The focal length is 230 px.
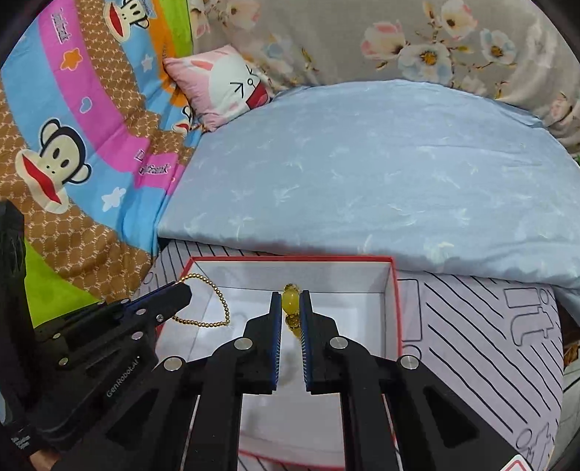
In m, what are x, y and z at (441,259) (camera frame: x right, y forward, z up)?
(0.168, 0.214, -0.026)

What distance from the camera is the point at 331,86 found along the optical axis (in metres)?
0.761

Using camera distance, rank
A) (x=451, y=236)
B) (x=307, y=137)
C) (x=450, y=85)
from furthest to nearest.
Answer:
(x=450, y=85) → (x=307, y=137) → (x=451, y=236)

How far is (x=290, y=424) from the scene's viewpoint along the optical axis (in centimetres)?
16.0

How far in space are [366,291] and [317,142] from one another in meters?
0.336

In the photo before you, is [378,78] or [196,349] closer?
[196,349]

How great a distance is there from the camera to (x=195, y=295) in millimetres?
260

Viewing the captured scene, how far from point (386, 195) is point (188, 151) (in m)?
0.524

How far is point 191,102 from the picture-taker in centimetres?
65.1

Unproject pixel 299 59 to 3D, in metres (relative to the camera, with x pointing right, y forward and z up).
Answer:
(0.035, 0.720, 0.708)

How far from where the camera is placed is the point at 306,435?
150 mm

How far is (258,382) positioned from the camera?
2.41 inches

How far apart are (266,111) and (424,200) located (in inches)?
25.07

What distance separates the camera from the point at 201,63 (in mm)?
588

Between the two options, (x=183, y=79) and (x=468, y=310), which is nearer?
(x=468, y=310)

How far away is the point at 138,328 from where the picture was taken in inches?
3.79

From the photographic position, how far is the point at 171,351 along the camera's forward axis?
0.677 ft

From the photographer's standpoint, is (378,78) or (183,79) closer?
(183,79)

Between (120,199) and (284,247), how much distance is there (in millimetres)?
372

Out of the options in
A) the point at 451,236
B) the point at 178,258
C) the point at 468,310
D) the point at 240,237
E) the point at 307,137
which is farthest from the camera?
the point at 307,137

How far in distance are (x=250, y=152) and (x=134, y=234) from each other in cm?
30.2

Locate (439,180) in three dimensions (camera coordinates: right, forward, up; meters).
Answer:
(0.234, 0.296, 0.088)

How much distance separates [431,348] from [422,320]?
0.033 m
